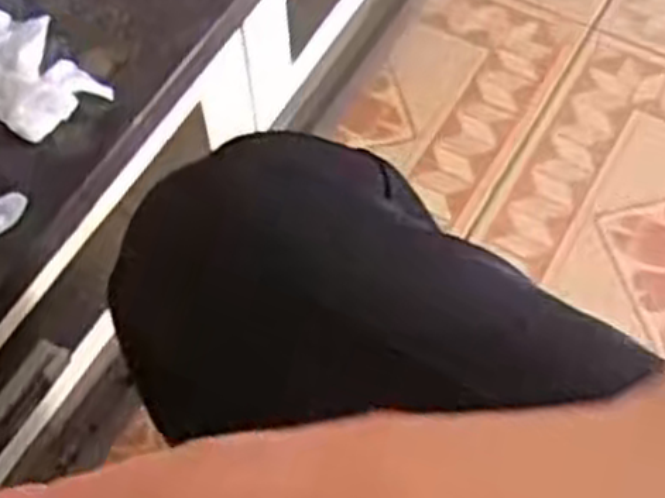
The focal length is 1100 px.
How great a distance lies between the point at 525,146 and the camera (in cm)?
103.7

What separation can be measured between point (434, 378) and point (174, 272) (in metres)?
0.123

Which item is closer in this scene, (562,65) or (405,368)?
(405,368)

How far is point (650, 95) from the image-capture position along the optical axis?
3.506 feet

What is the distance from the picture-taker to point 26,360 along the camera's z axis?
661mm

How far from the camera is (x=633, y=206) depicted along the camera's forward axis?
1.003 metres

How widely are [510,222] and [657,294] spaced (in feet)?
0.468

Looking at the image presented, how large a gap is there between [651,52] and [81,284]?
0.678 metres

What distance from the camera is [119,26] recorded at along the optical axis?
672mm

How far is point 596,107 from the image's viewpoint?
105.3 centimetres

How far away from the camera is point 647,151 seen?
3.384 ft

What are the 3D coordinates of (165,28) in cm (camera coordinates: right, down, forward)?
(-10.3, -13.6, 67.0)

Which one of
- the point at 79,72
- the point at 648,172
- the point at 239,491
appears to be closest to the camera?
the point at 239,491

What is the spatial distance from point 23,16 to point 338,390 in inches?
13.27

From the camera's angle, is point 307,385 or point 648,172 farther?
point 648,172

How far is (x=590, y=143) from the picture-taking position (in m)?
1.036

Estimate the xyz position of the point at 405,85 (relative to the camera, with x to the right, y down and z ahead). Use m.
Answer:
(0.073, -0.163, 1.084)

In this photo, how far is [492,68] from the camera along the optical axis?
108.8cm

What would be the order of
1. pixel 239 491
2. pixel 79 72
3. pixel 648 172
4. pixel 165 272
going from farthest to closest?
pixel 648 172, pixel 79 72, pixel 165 272, pixel 239 491

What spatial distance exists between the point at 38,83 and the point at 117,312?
204 mm

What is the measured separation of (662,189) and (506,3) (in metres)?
0.268

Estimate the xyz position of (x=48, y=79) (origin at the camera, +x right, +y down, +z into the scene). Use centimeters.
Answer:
(-16.5, -9.8, 63.3)

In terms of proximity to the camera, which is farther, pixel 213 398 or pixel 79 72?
pixel 79 72
